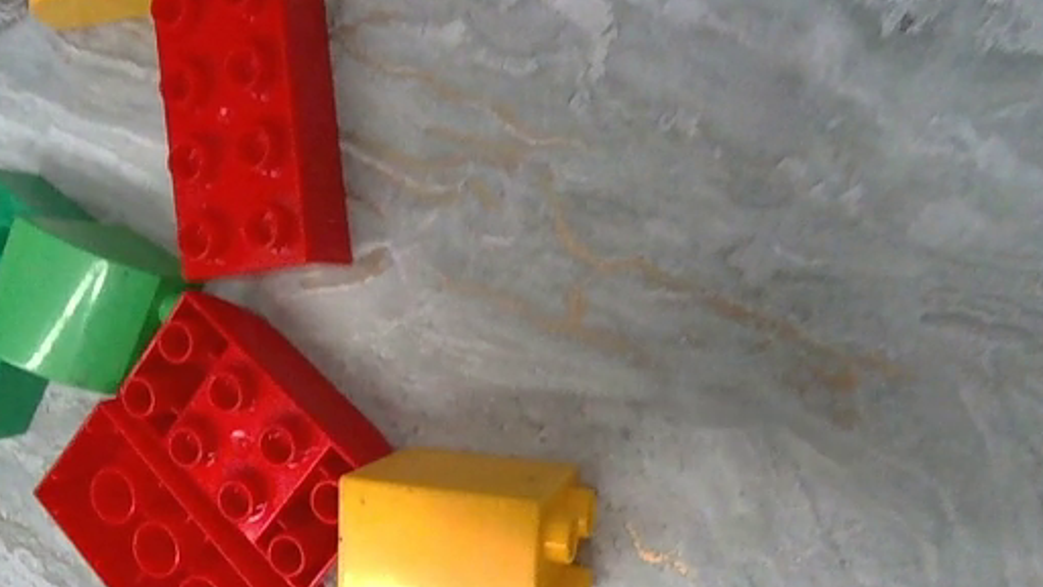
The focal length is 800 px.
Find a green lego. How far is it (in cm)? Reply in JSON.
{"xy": [84, 292], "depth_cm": 17.3}
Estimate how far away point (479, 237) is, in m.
0.168
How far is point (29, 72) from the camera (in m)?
0.206
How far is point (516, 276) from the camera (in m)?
0.166
